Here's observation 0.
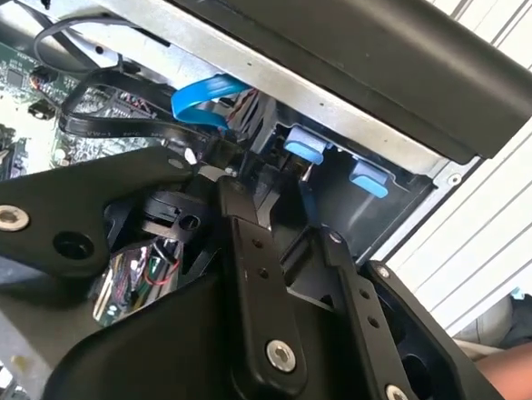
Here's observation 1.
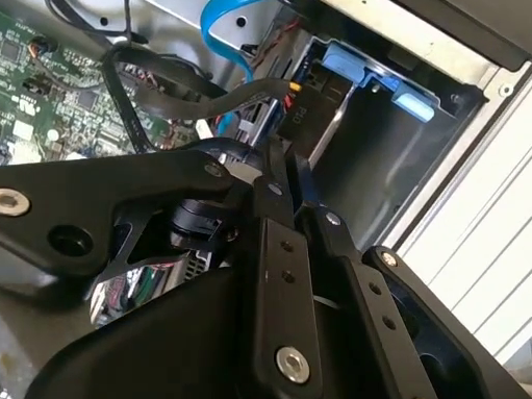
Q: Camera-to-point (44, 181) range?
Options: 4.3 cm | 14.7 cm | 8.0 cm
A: 8.0 cm
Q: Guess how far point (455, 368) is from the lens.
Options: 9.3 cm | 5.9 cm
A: 9.3 cm
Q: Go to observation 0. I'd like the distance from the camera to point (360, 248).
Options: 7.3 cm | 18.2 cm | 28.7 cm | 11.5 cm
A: 18.2 cm
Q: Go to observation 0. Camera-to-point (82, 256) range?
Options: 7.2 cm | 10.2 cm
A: 7.2 cm
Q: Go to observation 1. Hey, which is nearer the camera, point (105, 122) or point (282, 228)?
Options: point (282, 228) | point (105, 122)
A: point (282, 228)
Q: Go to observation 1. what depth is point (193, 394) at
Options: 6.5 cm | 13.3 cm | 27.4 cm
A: 6.5 cm
